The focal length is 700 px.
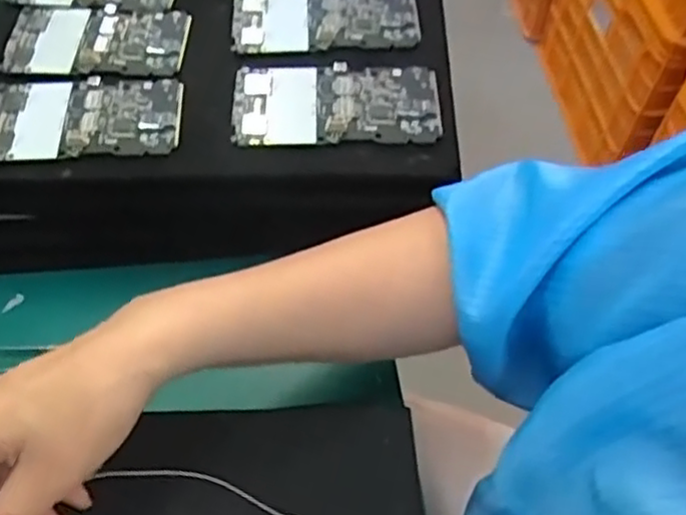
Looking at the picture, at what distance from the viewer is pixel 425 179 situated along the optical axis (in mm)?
423

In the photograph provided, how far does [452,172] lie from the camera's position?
1.415ft

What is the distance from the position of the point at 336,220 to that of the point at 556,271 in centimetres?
16.1

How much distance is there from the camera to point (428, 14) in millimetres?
491

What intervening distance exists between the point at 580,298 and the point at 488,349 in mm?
60

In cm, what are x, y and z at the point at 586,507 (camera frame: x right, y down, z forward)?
(9.7, 10.0, 30.0)

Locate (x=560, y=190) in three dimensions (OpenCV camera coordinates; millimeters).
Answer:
(101, -32, 344)

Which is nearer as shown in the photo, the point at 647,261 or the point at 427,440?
the point at 647,261

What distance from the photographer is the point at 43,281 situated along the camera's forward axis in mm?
489

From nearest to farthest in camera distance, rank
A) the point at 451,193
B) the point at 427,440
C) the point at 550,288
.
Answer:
1. the point at 550,288
2. the point at 451,193
3. the point at 427,440

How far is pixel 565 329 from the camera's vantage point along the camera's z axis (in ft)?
1.08

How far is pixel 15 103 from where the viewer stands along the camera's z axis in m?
0.44

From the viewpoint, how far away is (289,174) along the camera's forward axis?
42.0 cm

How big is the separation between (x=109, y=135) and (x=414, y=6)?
226 millimetres

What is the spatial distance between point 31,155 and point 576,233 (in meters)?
0.32

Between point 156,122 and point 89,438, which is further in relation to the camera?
point 156,122

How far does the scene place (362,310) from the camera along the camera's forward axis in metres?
0.35

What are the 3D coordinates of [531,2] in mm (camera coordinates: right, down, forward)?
(372, -510, 1434)

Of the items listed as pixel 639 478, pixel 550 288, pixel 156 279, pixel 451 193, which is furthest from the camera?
pixel 156 279

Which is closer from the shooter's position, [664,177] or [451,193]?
[664,177]

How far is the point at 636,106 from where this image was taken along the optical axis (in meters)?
1.18

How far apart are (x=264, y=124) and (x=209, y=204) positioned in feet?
0.20

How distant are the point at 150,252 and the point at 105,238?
0.108 feet
